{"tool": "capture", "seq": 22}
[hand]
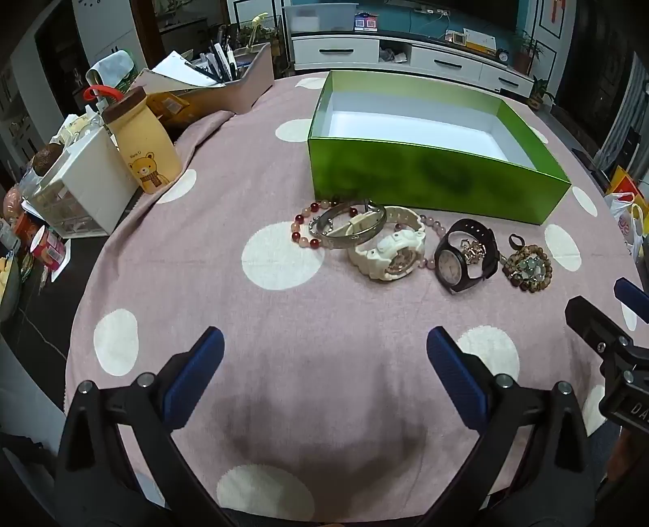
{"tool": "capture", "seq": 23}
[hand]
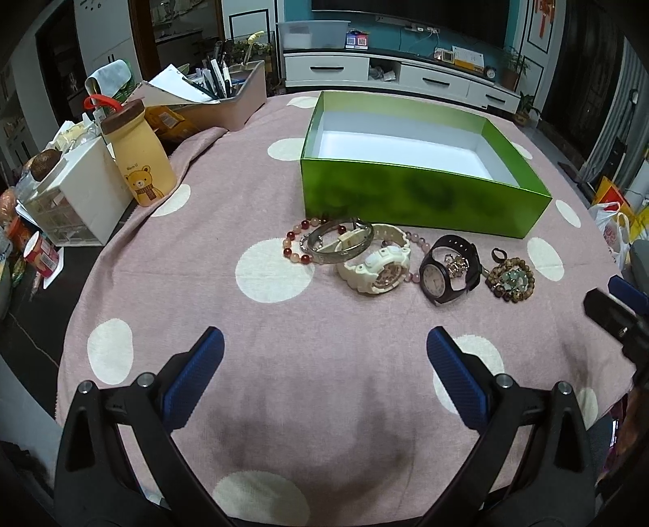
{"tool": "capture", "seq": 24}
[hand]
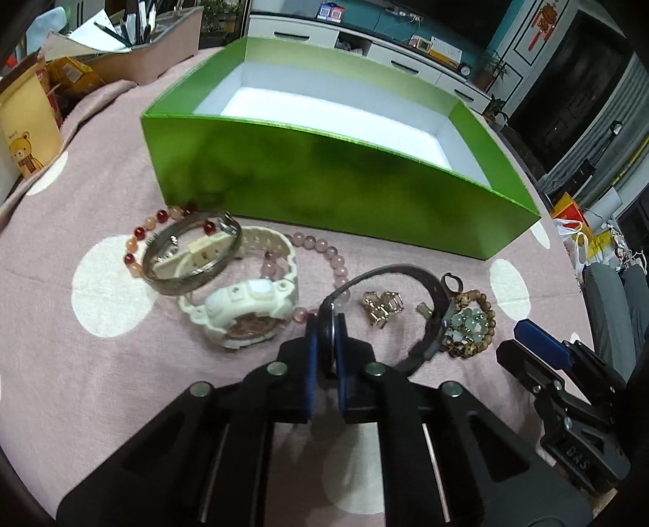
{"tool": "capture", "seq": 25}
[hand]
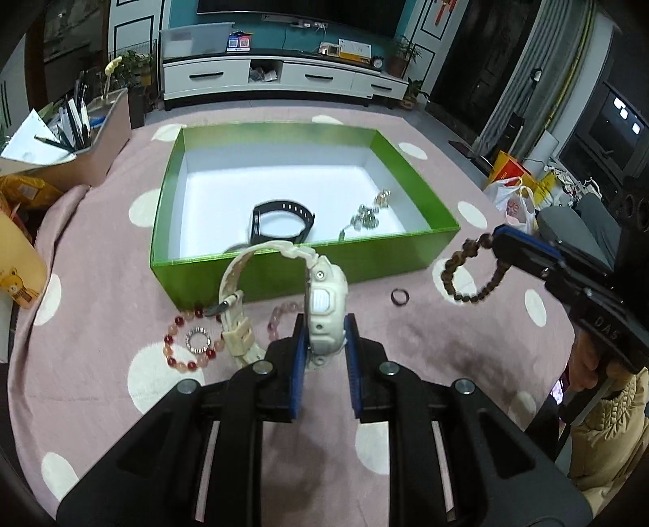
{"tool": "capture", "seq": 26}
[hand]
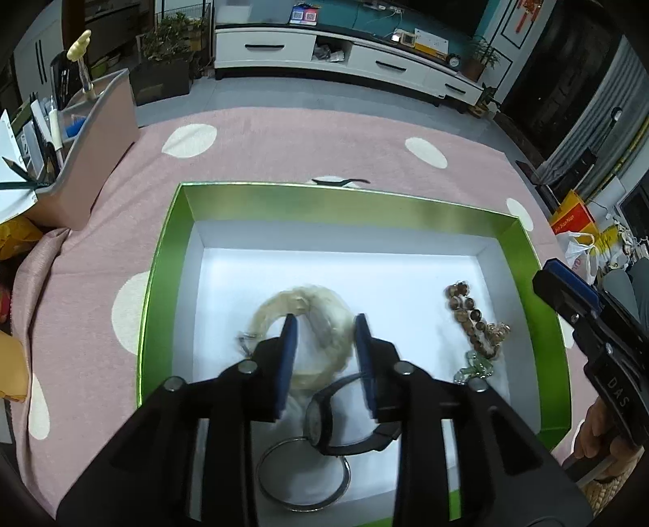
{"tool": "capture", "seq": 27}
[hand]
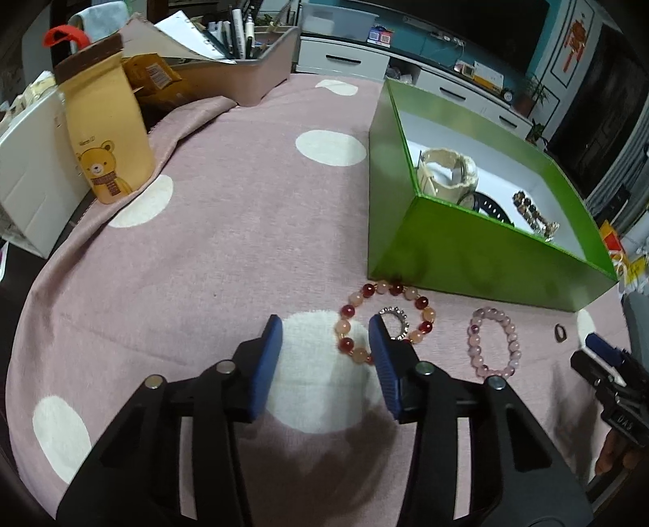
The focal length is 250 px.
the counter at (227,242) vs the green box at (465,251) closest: green box
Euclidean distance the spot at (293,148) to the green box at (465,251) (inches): 7
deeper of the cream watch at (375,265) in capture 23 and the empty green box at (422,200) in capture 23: empty green box
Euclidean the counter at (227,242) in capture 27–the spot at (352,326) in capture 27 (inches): 4
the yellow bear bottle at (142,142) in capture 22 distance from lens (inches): 8
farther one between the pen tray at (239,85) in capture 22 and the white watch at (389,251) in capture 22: pen tray
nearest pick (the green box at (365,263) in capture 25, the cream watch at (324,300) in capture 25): cream watch
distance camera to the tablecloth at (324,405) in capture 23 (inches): 6
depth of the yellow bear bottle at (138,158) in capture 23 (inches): 9
